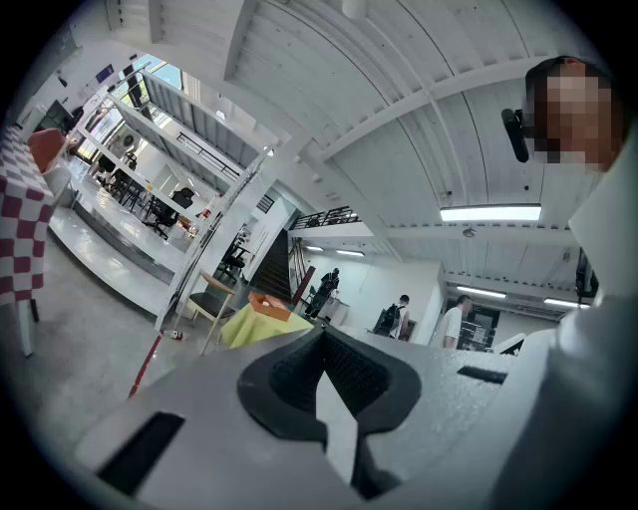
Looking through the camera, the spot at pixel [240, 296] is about 95.6in away.
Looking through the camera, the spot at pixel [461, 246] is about 92.1in away.
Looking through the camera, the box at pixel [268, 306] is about 37.0in away.
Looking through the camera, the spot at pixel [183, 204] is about 92.1in away.
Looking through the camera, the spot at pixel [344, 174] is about 93.3in away.
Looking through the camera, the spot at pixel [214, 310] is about 43.2in away.
